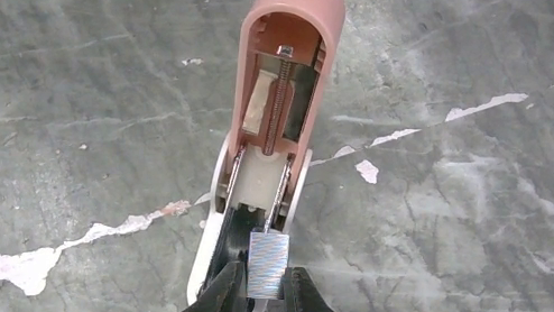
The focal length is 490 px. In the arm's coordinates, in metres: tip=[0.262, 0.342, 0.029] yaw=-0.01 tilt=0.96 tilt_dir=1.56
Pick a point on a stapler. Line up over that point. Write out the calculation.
Stapler: pixel (293, 23)
Where the gripper would land: (268, 277)
Error right in the image ≈ 0.006 m
Error up in the image ≈ 0.061 m
Image right, in the arm's axes = (cos(yaw), sin(yaw)) = (cos(-0.01), sin(-0.01)) = (1.000, -0.010)
Image up, in the arm's axes = (-sin(yaw), cos(yaw)) = (0.010, 1.000)
Move = error right · image right + error up · image up = 0.006 · (1.000, -0.010) + 0.061 · (0.010, 1.000) = (0.007, 0.061) m
Goal = tip + move = (0.262, 0.342) + (0.007, 0.061) = (0.269, 0.403) m
Distance to move = √(0.007² + 0.061²) = 0.061 m
Lined up to begin with (within 0.02 m)? 0.061 ≥ 0.02, so no
